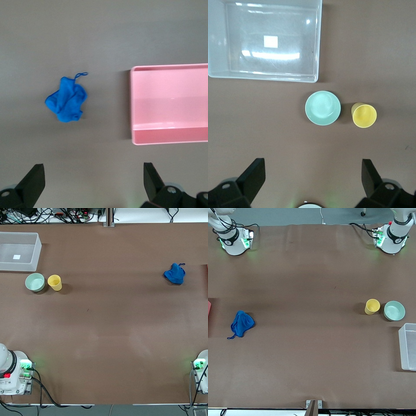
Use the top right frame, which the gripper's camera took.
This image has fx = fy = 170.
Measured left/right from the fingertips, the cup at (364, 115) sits 14.5 centimetres to the right.
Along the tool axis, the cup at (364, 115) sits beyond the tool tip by 39.9 centimetres.
